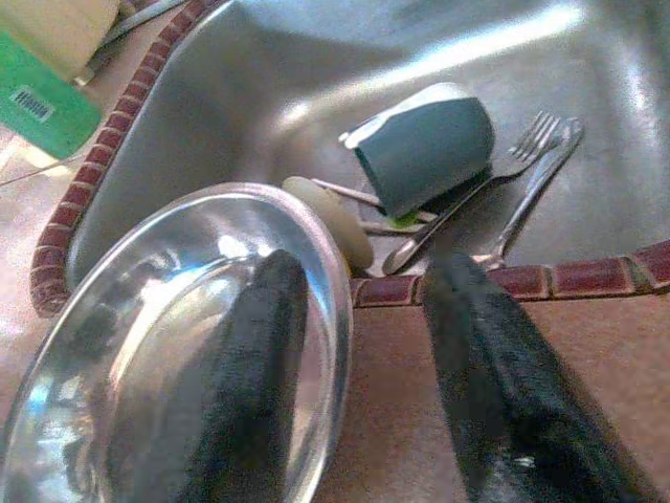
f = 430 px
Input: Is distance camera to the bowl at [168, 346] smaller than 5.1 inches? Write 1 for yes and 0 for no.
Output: 0
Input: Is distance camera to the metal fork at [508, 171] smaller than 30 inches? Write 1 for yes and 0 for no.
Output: 1
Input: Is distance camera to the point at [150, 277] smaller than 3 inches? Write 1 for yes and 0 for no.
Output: 0
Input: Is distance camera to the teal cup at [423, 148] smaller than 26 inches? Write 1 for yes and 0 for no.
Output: 1
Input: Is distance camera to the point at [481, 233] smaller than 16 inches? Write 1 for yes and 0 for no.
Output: 1
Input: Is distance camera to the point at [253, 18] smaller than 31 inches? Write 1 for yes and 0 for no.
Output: 1
